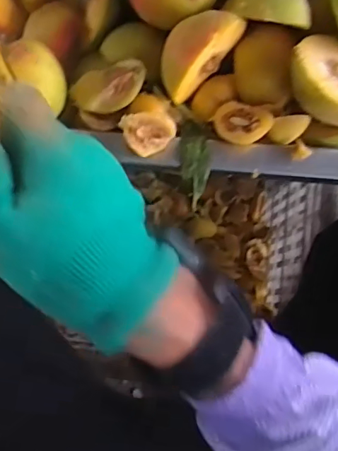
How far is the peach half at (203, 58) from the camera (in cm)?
32.0
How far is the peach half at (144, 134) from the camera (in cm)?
32.8
